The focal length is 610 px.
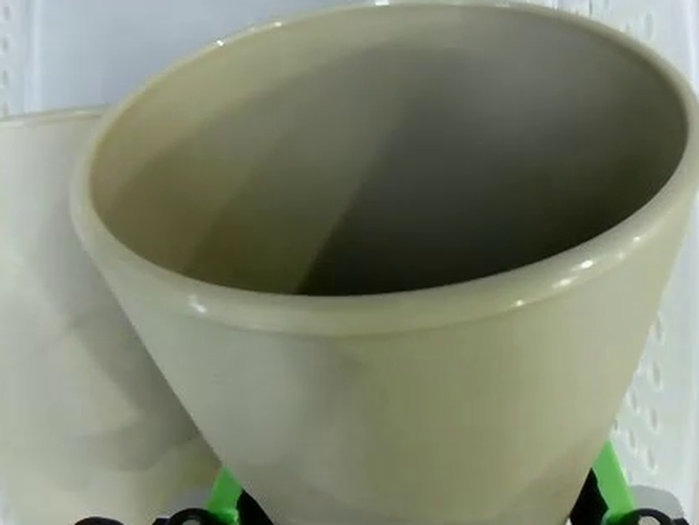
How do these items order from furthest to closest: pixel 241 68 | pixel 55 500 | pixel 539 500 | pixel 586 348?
1. pixel 55 500
2. pixel 241 68
3. pixel 539 500
4. pixel 586 348

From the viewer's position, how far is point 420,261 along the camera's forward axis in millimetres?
135

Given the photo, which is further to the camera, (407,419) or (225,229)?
(225,229)

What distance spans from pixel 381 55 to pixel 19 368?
4.07 inches

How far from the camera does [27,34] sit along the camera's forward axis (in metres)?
0.201

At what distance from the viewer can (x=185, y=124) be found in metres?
0.104

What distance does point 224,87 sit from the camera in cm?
10.7

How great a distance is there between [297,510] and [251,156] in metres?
0.065

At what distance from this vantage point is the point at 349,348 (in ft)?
0.181

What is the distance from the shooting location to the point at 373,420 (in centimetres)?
6.3

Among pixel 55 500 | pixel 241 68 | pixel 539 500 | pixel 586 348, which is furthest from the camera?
pixel 55 500

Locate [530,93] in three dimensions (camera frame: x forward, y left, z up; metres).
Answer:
(0.104, -0.032, 0.031)

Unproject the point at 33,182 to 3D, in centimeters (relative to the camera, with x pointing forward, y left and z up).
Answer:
(11.7, 6.7, 1.6)

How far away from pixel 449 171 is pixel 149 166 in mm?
59

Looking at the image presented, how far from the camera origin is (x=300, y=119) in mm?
116

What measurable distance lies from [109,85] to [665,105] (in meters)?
0.186

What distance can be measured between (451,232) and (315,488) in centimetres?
6.8

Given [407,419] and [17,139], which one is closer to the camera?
[407,419]

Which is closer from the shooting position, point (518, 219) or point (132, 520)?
point (518, 219)

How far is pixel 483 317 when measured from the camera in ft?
0.174

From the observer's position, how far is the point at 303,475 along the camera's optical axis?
7.6 cm

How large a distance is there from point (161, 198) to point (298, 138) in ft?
0.102

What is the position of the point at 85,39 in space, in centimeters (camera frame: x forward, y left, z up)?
(20.1, 9.9, 8.0)
